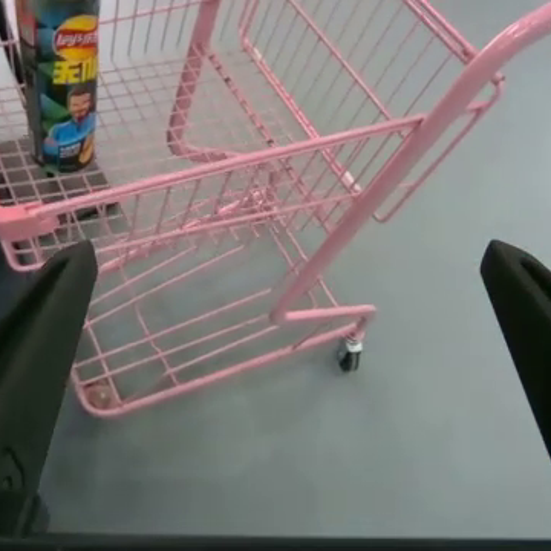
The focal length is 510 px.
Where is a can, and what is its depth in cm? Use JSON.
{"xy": [57, 22], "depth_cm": 40.4}
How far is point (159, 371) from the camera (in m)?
1.05
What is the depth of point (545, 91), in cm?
177.7
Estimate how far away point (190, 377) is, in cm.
105.7
